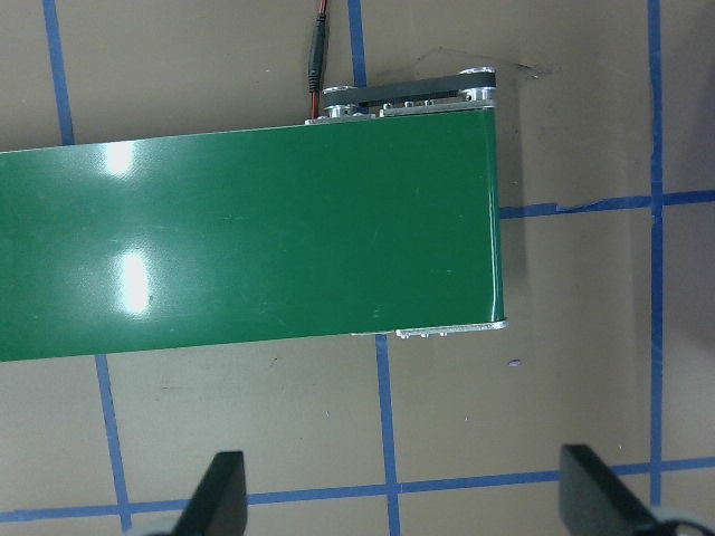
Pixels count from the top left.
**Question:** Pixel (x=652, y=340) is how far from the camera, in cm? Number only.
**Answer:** 44.8

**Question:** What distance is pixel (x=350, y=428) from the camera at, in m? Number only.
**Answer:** 0.459

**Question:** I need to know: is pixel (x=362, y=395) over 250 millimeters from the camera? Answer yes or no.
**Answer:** Yes

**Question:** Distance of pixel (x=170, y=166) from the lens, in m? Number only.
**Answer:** 0.354

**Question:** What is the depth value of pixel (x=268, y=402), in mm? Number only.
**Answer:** 455

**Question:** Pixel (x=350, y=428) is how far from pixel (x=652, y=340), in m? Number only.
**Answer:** 0.275

